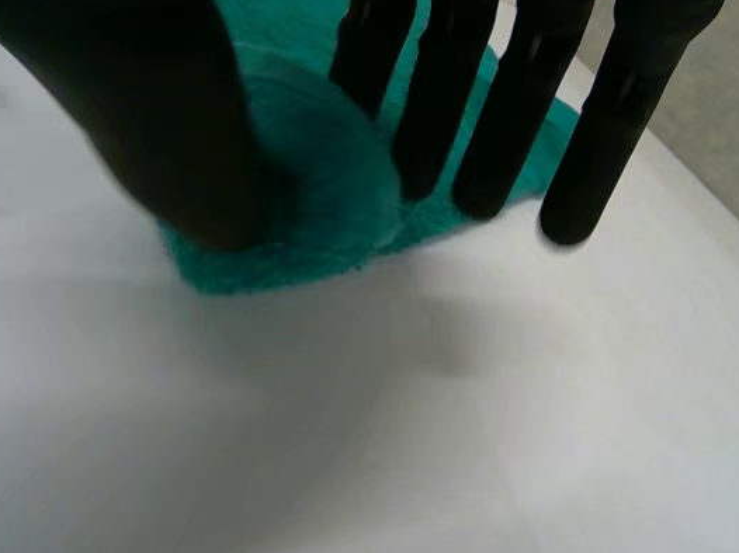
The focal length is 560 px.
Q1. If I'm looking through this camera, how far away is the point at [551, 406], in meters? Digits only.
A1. 0.187

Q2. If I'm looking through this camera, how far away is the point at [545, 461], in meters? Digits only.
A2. 0.170

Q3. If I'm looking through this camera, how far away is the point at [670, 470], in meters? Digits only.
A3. 0.196

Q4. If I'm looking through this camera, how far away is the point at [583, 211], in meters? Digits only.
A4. 0.122

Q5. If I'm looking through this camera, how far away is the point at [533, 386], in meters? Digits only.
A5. 0.190

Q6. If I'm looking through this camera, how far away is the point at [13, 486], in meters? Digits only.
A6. 0.116

